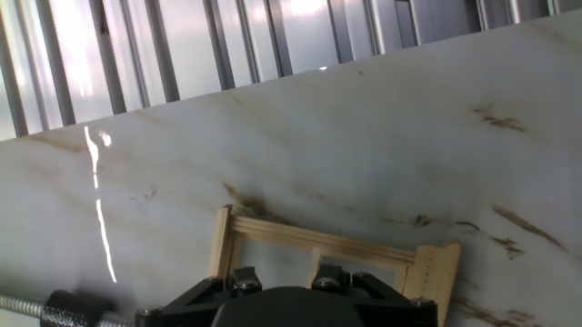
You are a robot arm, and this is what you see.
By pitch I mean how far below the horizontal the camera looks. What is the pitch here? 80°
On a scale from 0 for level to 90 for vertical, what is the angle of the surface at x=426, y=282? 28°
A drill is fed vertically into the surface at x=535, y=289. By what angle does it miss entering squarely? 0°
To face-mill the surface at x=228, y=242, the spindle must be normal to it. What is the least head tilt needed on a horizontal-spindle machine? 18°
